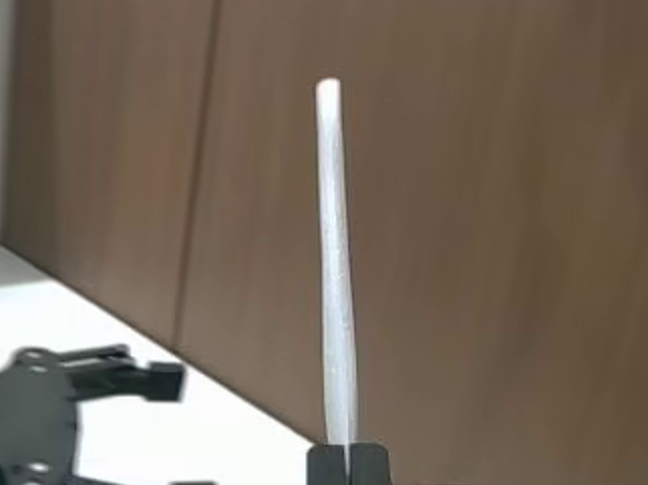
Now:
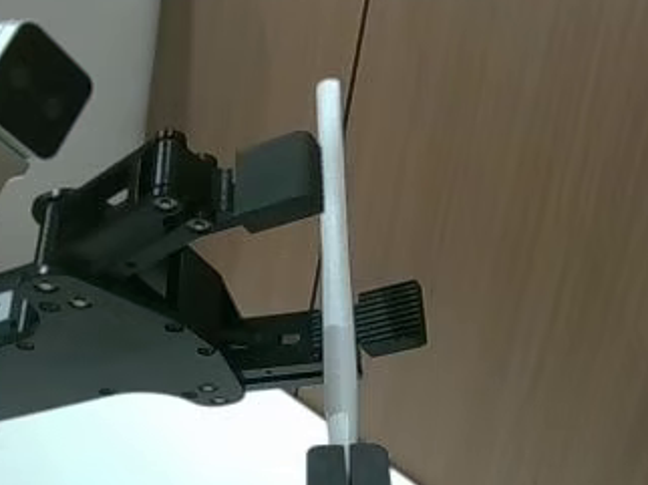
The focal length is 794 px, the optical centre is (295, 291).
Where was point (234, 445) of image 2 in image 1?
hidden
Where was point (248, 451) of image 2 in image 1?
hidden
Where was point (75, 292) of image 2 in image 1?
moved
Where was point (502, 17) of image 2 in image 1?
out of view
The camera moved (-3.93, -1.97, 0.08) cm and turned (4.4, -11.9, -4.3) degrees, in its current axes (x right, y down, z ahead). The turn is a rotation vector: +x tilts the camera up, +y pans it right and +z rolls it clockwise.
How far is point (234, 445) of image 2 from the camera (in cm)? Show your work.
Same point in image 1: hidden, so can't triangulate
Estimated depth ≈ 62.9 cm
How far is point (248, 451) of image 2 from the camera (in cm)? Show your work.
Same point in image 1: hidden, so can't triangulate
Estimated depth ≈ 62.3 cm
